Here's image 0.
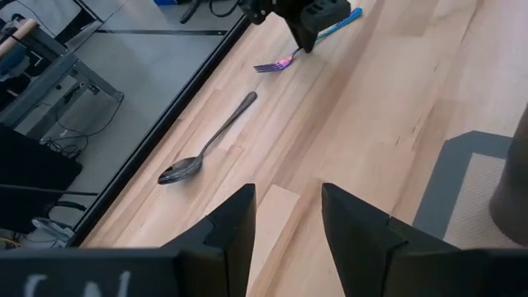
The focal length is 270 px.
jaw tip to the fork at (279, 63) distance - 39.8 cm.
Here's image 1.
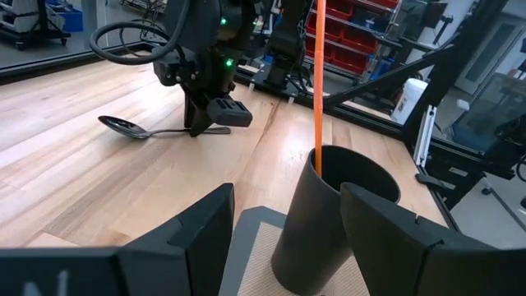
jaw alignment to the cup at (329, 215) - Right: 3.8 cm, down: 5.9 cm.
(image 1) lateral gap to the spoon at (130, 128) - Left: 21.5 cm.
